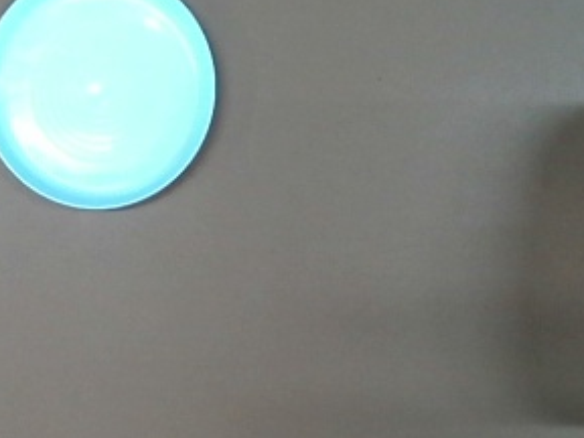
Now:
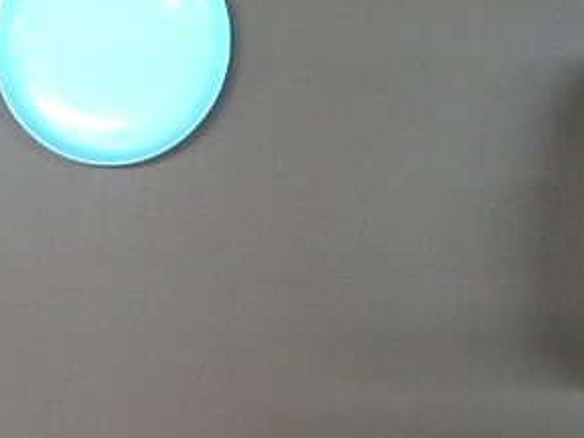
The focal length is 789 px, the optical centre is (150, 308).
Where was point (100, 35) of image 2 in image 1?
[87, 81]
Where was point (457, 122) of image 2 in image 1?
[437, 167]
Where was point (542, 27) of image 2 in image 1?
[519, 74]
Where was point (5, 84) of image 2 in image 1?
out of view
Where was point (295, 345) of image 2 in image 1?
[279, 384]
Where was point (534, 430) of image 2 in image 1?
out of view
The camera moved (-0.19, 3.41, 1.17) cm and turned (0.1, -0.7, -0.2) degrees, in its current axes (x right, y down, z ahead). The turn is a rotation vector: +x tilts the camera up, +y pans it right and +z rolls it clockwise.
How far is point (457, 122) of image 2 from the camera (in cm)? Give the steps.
In image 1: (437, 167)
Lens distortion: small
With the camera's turn undone = (437, 167) rotated by (-0.1, 0.7, 0.2) degrees = (448, 169)
Shift in y = 169 - 122 = 47 px
Pixels from centre = 169 - 308 = -139 px
Depth = (focal length * move down - pixels from centre * move ahead) / shift = (789 * 3.41 - (-139) * 1.17) / 47 = (2690.49 - (-162.63)) / 47 = 2853.12 / 47 = 60.7 cm
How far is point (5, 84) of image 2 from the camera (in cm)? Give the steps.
In image 1: out of view, so can't triangulate
Depth ≈ 61.3 cm
